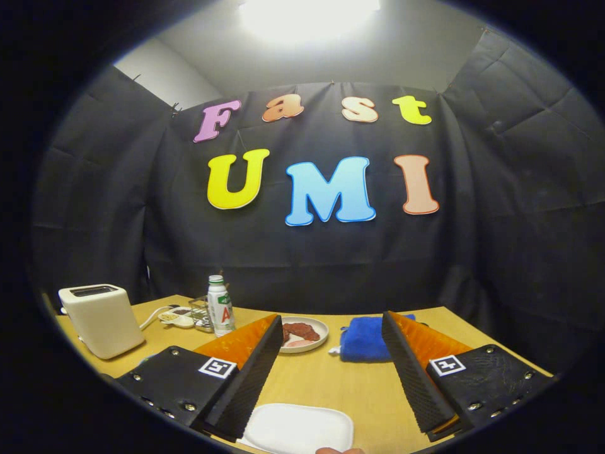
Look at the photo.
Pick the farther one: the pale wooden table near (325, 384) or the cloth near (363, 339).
cloth
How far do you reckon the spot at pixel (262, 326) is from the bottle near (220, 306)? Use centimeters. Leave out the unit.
42.3
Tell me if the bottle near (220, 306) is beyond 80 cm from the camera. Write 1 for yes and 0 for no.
0
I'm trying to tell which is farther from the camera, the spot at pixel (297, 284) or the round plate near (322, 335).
spot at pixel (297, 284)
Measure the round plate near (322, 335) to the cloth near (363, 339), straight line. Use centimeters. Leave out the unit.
15.0
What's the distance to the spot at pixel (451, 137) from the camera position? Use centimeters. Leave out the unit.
67.4
